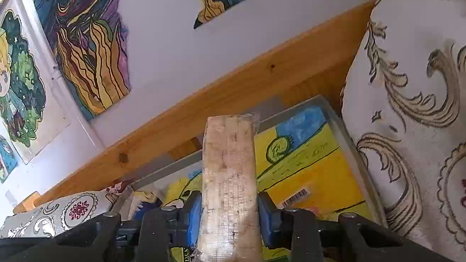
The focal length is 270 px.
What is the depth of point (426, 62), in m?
0.160
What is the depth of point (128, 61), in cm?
43.9
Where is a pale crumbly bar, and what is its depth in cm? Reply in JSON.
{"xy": [229, 231], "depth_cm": 12.0}
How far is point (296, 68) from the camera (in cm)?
33.4
